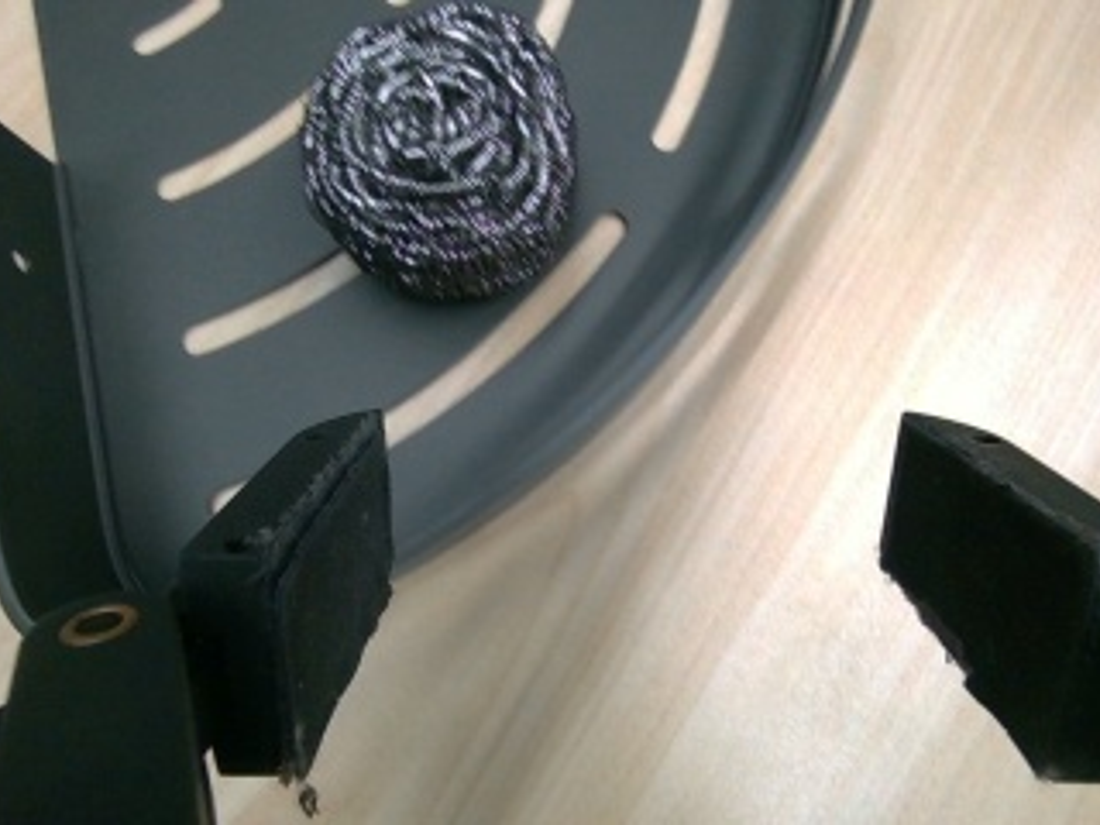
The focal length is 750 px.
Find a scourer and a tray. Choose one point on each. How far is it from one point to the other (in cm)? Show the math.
Scourer: pixel (438, 152), depth ≈ 14.1 cm
Tray: pixel (118, 221), depth ≈ 18.2 cm
Difference in the image plane ≈ 8.6 cm
Depth difference = 18.2 − 14.1 = 4.1 cm
Distance = √(difference in the image plane² + depth difference²) = √(8.6² + 4.1²) = 9.5 cm
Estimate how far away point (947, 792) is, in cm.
16.5
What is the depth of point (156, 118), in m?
0.187
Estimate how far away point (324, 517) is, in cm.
7.9
